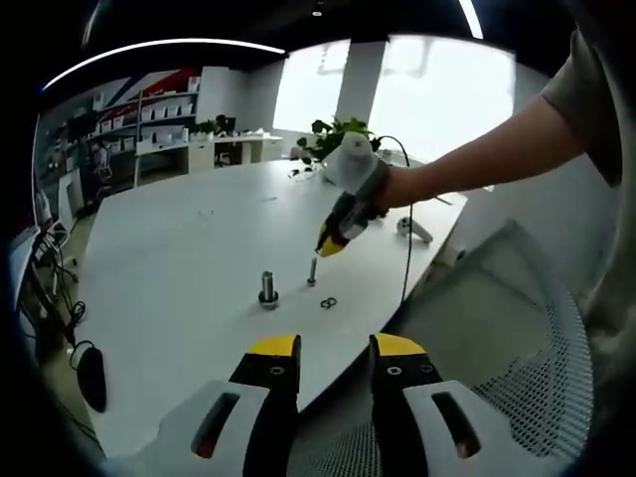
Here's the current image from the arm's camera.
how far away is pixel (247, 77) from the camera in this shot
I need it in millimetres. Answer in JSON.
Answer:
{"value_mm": 3853}
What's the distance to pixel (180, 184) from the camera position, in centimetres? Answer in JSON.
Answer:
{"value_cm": 80}
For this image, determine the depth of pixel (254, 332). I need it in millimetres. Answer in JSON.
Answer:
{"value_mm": 298}
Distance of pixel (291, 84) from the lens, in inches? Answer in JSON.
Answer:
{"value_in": 129}
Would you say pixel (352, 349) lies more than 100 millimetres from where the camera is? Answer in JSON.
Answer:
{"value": true}
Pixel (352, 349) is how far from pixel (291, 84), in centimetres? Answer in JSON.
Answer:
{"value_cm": 453}
